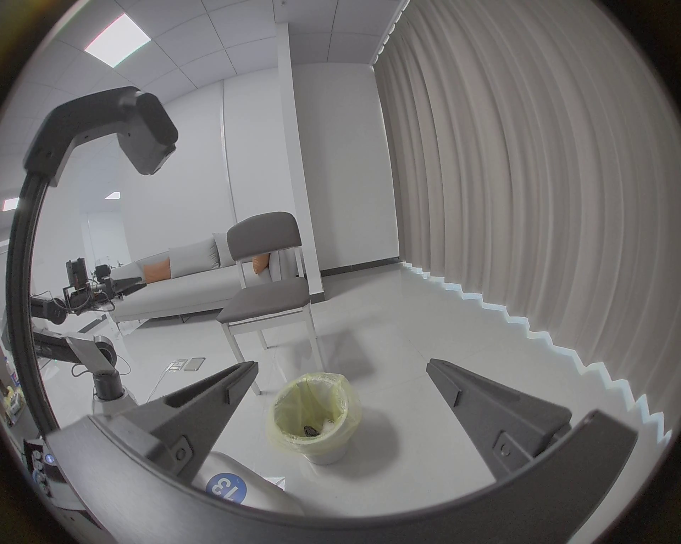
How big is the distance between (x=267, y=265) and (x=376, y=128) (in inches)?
84.76

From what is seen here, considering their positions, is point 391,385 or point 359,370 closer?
point 391,385

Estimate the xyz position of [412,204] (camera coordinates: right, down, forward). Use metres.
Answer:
(0.791, -0.751, 1.869)

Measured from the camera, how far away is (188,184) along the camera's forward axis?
5.926 ft

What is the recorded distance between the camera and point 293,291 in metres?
0.788

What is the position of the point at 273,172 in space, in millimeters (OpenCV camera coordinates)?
(-800, -1196, 1963)

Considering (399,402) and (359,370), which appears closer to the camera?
(399,402)

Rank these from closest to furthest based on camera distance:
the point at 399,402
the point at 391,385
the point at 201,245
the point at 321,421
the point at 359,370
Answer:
the point at 321,421 < the point at 399,402 < the point at 391,385 < the point at 359,370 < the point at 201,245

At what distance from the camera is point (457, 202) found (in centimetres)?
127.7

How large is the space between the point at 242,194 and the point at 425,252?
222.2 centimetres

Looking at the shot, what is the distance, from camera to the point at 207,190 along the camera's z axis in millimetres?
1880

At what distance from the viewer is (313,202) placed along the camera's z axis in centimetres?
212.3

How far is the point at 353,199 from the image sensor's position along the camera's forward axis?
7.178 feet

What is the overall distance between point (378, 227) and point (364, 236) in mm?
222

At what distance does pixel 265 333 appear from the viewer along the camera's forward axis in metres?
1.275

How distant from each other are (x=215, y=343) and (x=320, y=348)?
853 millimetres

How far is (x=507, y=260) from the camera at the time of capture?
2.991ft

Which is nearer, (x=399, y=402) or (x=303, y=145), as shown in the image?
(x=399, y=402)

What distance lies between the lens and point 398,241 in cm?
241.9

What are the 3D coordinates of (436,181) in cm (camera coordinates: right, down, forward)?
(86.5, -81.5, 142.7)

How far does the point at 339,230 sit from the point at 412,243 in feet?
2.925

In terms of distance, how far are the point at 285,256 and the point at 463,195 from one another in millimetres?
1478

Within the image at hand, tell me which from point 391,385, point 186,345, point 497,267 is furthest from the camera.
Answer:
point 186,345
